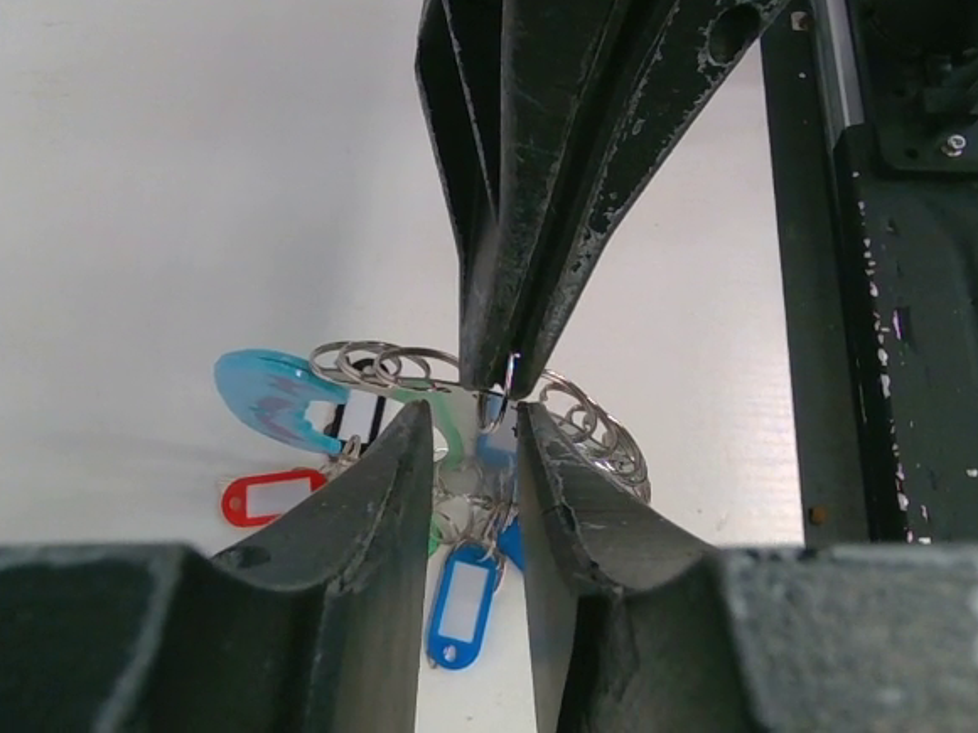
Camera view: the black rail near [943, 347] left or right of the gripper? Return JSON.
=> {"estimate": "right"}
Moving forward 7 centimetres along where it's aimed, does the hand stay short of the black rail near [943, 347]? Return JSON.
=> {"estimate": true}
